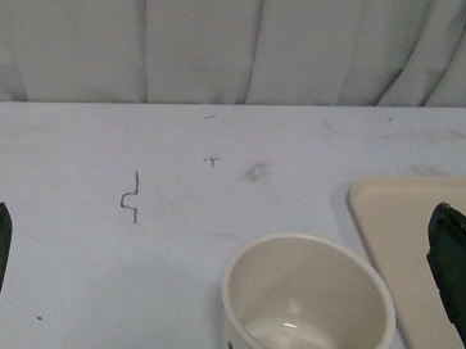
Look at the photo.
(1) What is the remaining forward travel for the fingers to reach the mug at (306, 323), in meters? Tell me briefly.
Solution: Close to 0.156 meters.
(2) How far must the end effector travel sideways and vertically to aim directly at the mug at (306, 323), in meters? Tell me briefly.
Solution: 0.093 meters right and 0.249 meters down in the tool frame.
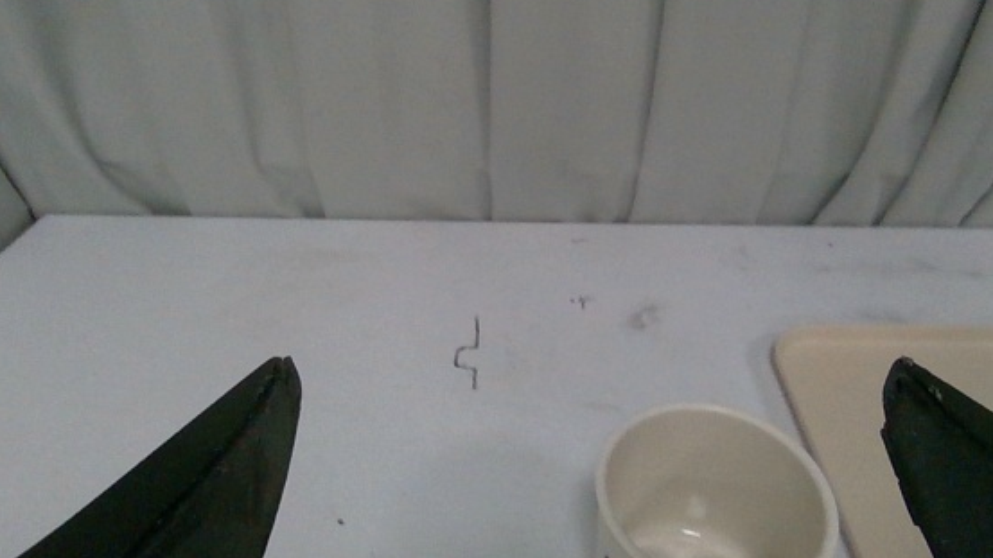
(3) What is the remaining forward travel for the fingers to reach the mug at (710, 535), in meters? Tell me briefly.
Solution: Close to 0.154 meters.
(4) How far must the end effector travel sideways and vertically to aim directly at the mug at (710, 535), in meters? Tell me briefly.
Solution: 0.092 meters right and 0.253 meters down in the tool frame.
